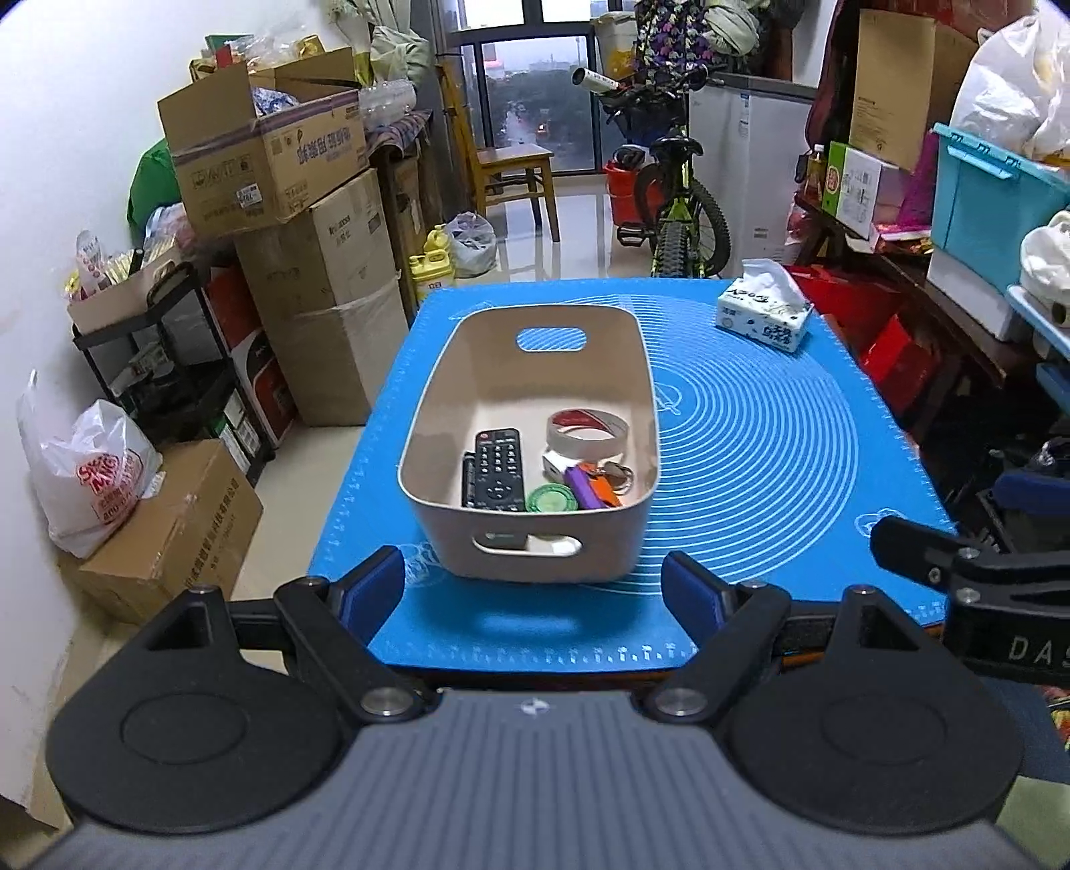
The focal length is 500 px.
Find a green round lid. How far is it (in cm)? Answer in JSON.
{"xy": [552, 499], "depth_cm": 47.1}
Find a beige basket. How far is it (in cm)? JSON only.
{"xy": [435, 402], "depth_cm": 47.0}
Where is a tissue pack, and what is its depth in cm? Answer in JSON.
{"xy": [766, 312], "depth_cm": 64.9}
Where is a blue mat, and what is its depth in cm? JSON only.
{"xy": [770, 456], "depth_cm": 51.4}
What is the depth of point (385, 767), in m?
0.046
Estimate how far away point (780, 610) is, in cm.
8.4
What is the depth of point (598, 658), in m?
0.369
